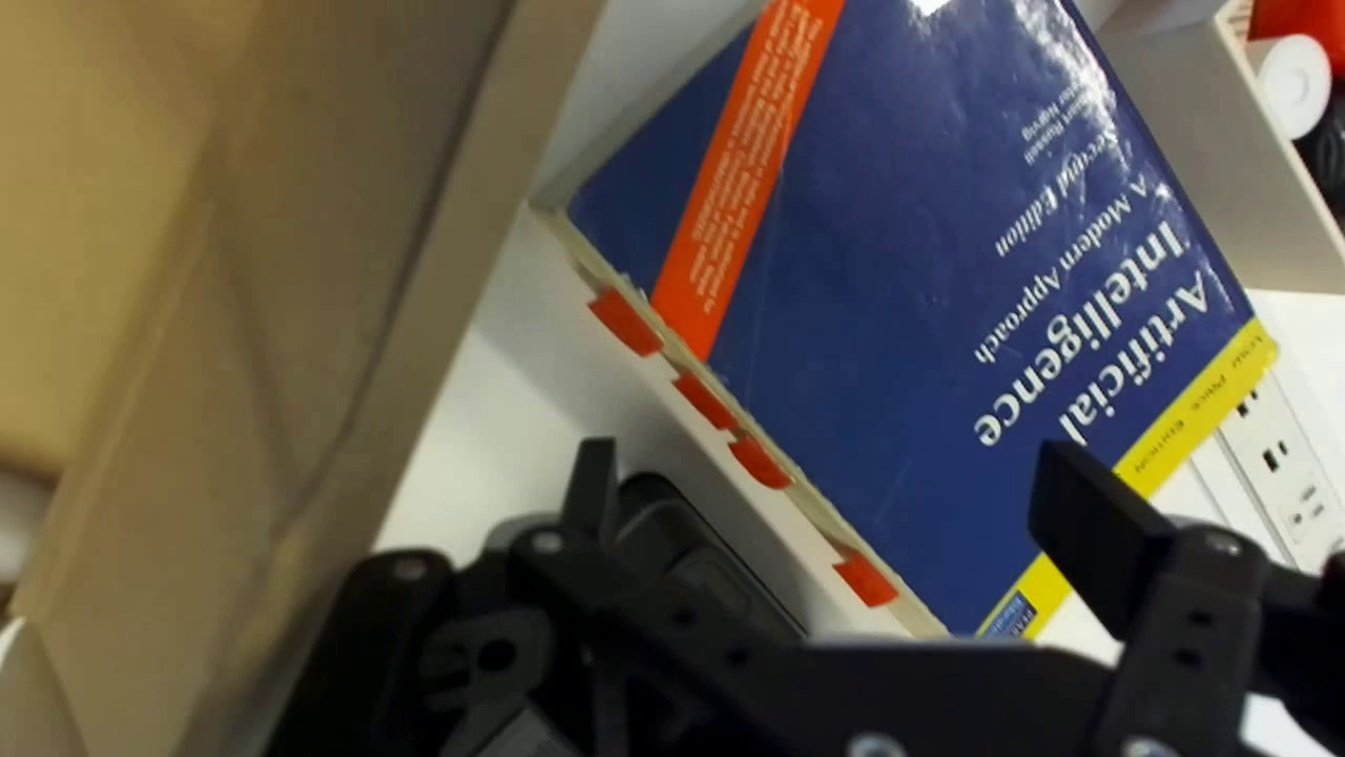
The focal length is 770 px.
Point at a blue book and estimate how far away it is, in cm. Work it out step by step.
Location: (889, 227)
Endpoints: (763, 449), (1130, 104)
Apparent size = sqrt((1130 - 763)**2 + (449 - 104)**2) = 504 px
Actual size ~ 18.6 cm
Distance from the camera = focal length * actual size / apparent size = 770 * 18.6 / 504 = 28.4 cm
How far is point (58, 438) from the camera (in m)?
0.223
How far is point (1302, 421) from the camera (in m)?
0.386
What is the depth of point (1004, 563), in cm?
30.0
